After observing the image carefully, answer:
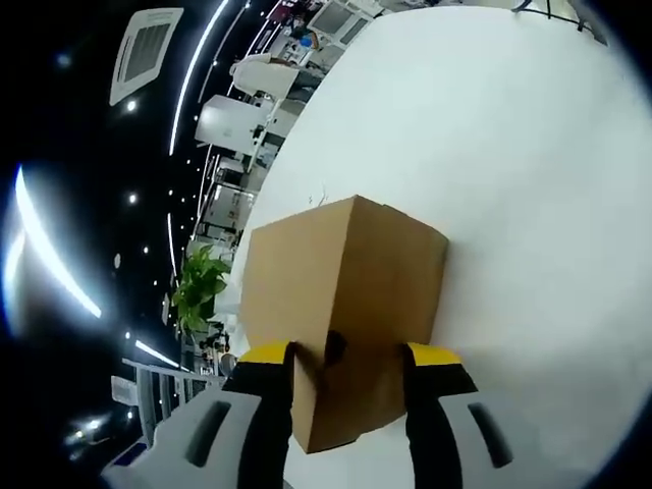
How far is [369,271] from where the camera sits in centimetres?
10.6

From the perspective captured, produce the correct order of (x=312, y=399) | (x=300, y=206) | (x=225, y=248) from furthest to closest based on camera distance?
(x=225, y=248) → (x=300, y=206) → (x=312, y=399)

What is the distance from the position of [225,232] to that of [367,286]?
7.013 meters

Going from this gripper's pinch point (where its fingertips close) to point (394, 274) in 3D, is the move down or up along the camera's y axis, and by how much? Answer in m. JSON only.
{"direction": "up", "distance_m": 0.041}

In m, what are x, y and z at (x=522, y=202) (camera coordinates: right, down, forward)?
(0.119, -0.031, 0.102)

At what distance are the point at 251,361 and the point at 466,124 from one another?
0.232 meters

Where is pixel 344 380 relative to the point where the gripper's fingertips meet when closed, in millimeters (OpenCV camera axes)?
(-10, 12, -33)

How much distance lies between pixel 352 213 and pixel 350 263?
0.024 metres

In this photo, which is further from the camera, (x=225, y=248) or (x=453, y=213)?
(x=225, y=248)

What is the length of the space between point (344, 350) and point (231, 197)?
686.8 centimetres

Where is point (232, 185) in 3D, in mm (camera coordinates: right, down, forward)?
(-3314, -1915, 5752)

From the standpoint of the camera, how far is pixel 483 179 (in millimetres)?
130

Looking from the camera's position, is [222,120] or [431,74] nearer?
[431,74]

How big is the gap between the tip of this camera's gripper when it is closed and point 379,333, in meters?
0.023

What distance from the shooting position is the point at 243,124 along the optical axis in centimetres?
454.0

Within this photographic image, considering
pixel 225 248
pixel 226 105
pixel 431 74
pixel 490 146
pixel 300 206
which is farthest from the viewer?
pixel 225 248

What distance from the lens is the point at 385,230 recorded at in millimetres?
111

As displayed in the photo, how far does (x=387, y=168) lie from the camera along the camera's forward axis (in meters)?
0.228

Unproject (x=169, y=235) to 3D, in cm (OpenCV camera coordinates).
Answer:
(-473.0, -35.3, 450.5)

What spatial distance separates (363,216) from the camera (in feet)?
0.341

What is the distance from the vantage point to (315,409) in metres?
0.086

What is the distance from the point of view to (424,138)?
0.611ft

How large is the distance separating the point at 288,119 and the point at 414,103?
9.768 feet

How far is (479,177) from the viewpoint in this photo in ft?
0.435

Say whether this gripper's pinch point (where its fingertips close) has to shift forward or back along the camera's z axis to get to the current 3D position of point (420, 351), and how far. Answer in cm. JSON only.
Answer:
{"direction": "back", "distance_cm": 3.4}

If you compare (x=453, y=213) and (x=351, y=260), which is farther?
(x=453, y=213)

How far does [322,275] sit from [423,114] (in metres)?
0.207
